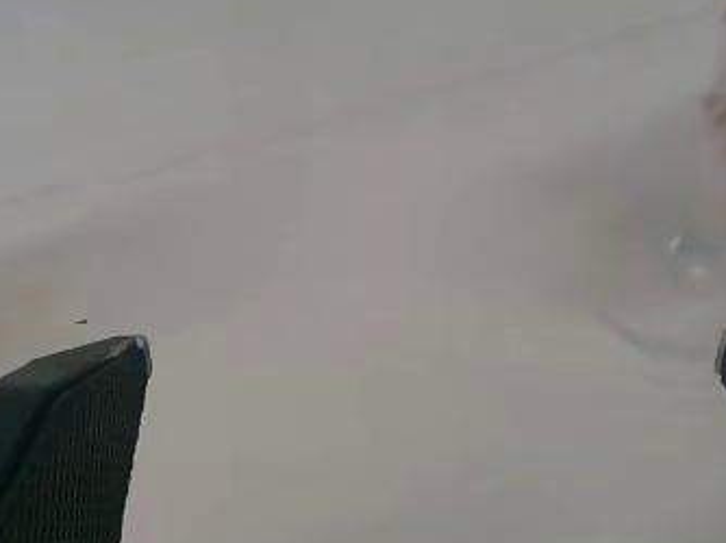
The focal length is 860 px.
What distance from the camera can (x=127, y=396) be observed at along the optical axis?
94 mm

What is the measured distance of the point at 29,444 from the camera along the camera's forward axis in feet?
0.225

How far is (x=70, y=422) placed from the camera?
0.076m

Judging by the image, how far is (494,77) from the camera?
332 millimetres

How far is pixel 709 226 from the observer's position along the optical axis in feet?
0.825

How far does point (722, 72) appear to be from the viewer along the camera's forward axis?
0.685 feet

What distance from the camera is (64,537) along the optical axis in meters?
0.073

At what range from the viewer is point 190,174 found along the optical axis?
0.951ft
